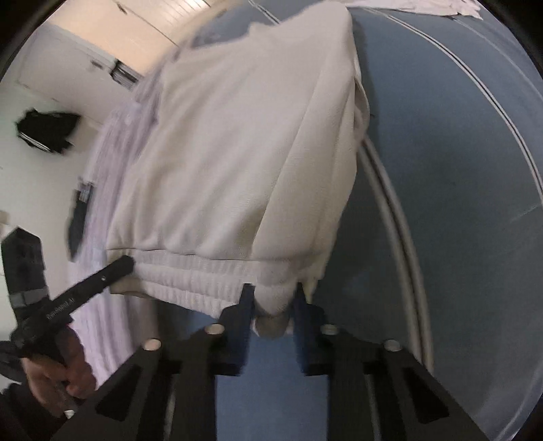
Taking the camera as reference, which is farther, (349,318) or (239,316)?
(349,318)

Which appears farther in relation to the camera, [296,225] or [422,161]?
[422,161]

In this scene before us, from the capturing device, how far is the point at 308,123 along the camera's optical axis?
0.10 meters

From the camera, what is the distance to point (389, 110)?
0.511ft

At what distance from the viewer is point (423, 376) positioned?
0.144 feet

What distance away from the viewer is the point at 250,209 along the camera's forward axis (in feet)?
0.42

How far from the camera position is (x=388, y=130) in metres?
0.15

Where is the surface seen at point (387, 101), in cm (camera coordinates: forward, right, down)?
(15.8, 11.9, -13.3)

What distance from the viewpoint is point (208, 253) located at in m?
0.14

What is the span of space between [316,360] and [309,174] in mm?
82

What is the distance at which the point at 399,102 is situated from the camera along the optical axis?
15.2cm

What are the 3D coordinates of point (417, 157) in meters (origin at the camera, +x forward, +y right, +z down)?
(0.139, 0.126, -0.064)

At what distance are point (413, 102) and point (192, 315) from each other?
0.33 meters

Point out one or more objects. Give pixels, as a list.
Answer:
- cover (458, 170)
- garment (244, 142)

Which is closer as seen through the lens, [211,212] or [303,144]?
[303,144]

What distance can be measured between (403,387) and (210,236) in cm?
13.7

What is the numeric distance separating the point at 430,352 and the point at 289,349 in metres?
0.12

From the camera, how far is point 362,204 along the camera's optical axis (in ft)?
0.52
